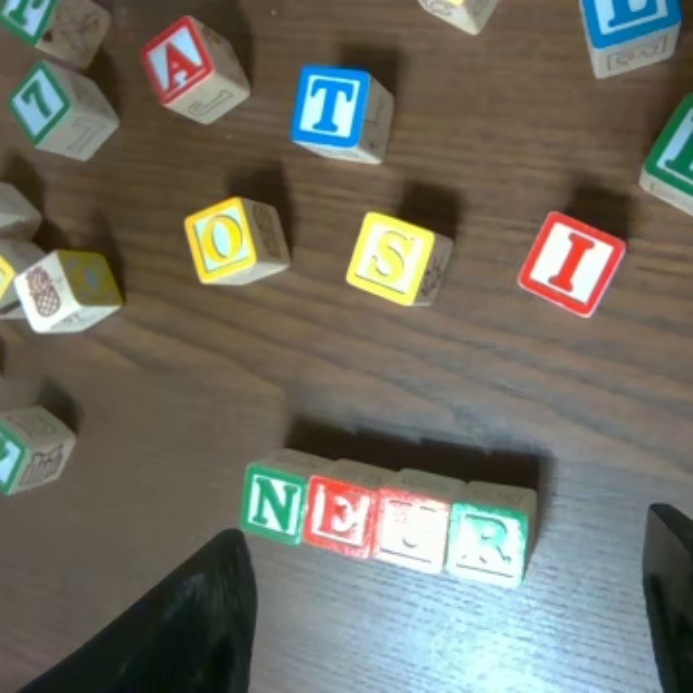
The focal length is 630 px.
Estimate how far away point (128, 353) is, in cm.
31.8
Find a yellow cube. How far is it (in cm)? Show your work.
Pixel: (399, 266)
Edge pixels: (356, 247), (444, 277)
Span in the image = √((444 − 356)² + (277 − 247)²) = 93 px
Actual span ≈ 3.8 cm
Depth = focal length × actual span / span in the image = 630 × 3.8 / 93 = 25.7 cm
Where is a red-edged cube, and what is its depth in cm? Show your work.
Pixel: (574, 260)
Edge pixels: (533, 244), (609, 282)
Span in the image = √((609 − 533)² + (282 − 244)²) = 85 px
Actual span ≈ 3.0 cm
Depth = focal length × actual span / span in the image = 630 × 3.0 / 85 = 22.2 cm
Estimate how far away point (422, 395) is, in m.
0.27
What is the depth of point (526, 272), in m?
0.23
